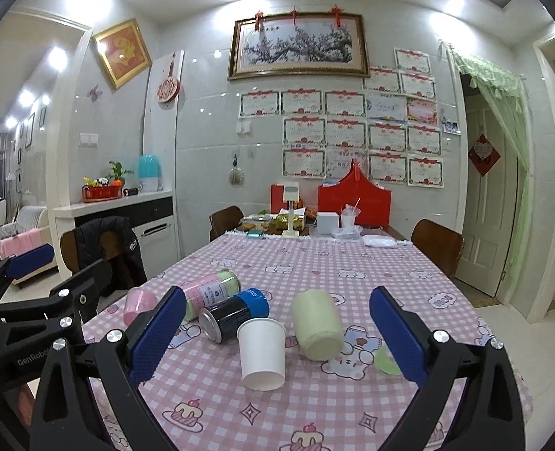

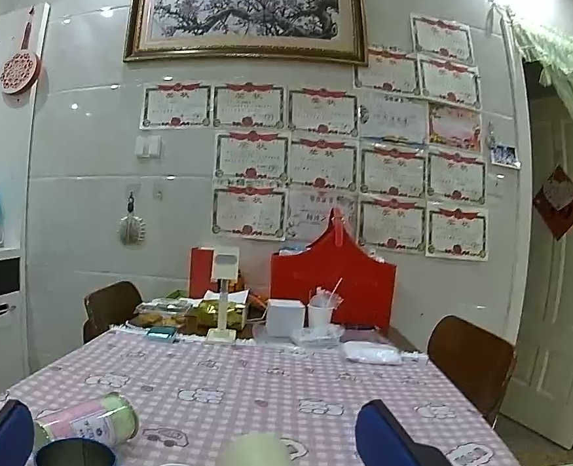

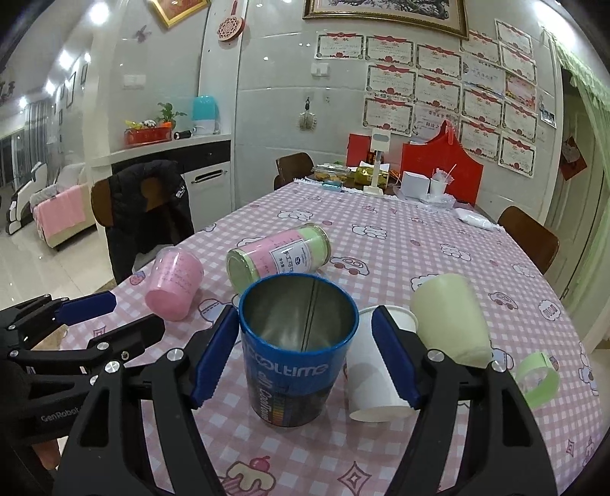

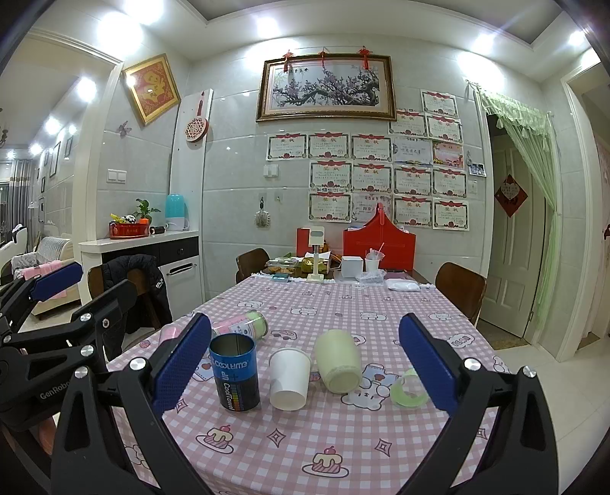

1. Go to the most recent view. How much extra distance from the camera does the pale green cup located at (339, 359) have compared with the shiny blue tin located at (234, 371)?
7.1 cm
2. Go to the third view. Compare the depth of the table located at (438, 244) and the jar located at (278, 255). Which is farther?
The table
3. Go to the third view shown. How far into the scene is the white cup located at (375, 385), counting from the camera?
14.0 cm
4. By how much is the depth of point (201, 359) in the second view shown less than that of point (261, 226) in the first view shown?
28.3 cm
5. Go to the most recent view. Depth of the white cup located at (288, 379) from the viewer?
29.9 cm
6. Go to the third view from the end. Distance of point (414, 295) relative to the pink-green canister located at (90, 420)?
131.6 cm
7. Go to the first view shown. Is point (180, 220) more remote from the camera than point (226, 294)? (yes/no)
Yes
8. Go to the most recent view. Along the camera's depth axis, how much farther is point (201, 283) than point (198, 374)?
136.1 cm
